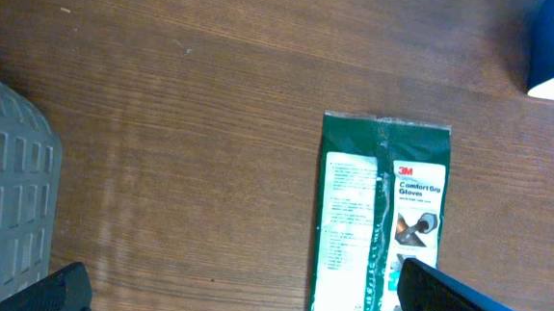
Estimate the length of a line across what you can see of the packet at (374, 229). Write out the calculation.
True size ≈ 12.9 cm
Edge pixels: (317, 225), (440, 235)
Apparent size = √((440 − 317)² + (235 − 225)²) = 123 px
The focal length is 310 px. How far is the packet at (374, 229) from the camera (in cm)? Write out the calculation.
Distance = focal length × true size ÷ apparent size = 310 × 12.9 ÷ 123 = 32.5 cm
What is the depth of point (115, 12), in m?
0.318
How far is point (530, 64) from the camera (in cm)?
35.7
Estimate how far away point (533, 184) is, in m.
0.351
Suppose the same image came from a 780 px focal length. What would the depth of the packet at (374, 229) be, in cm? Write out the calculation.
Distance = focal length × true size ÷ apparent size = 780 × 12.9 ÷ 123 = 81.8 cm
